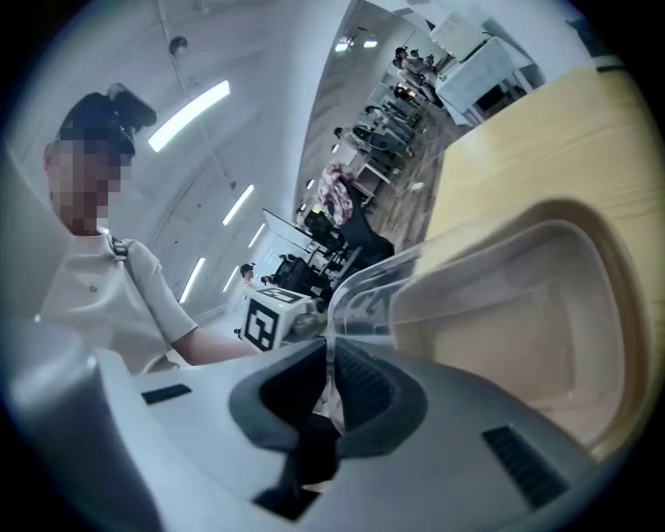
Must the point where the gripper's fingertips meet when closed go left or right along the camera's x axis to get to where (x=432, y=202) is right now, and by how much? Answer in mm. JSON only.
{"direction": "right", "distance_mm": 1108}

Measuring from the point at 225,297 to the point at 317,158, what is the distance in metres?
4.79

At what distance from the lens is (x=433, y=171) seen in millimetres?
1721

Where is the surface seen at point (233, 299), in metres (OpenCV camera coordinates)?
(-2.812, 1.060, 4.013)

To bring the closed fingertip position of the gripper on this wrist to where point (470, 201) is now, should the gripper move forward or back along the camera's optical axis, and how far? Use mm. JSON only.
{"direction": "forward", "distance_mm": 101}

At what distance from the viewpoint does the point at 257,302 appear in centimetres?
16.1

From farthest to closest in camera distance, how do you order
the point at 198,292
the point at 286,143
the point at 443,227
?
the point at 198,292 > the point at 286,143 > the point at 443,227

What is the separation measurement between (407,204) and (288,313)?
2.26m

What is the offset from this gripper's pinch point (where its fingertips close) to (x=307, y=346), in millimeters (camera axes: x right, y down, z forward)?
(-8, -1, -16)

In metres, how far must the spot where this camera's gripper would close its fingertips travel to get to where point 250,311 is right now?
0.10

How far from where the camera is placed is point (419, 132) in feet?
10.22

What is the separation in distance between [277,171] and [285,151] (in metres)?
0.74

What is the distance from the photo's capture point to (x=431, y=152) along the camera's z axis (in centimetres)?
203.7

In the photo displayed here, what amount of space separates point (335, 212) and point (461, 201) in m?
1.05

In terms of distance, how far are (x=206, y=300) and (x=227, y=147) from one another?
12.925 ft

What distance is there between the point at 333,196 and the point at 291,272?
1.03 metres

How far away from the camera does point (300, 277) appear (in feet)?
6.08

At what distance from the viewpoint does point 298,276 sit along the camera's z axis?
1.84 metres

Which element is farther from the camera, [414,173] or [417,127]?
[417,127]

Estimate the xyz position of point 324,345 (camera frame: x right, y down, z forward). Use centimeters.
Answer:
(-0.4, 5.4, 9.6)

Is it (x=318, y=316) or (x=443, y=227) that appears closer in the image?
(x=318, y=316)

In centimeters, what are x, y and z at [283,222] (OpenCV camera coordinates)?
(-75.5, -62.7, 235.6)

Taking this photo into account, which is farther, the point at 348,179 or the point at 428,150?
the point at 428,150

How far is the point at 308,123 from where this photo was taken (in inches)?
94.94

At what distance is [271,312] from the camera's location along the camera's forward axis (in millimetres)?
151

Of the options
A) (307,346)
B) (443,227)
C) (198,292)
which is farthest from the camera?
(198,292)

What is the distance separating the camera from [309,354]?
0.270ft
